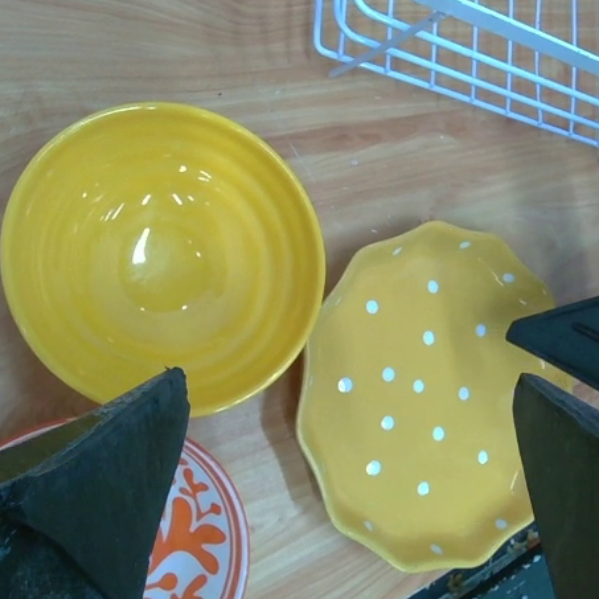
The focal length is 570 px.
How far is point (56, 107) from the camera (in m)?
0.252
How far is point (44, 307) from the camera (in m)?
0.208
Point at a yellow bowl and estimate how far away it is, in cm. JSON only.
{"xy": [161, 251], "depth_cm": 25.1}
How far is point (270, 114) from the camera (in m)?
0.303
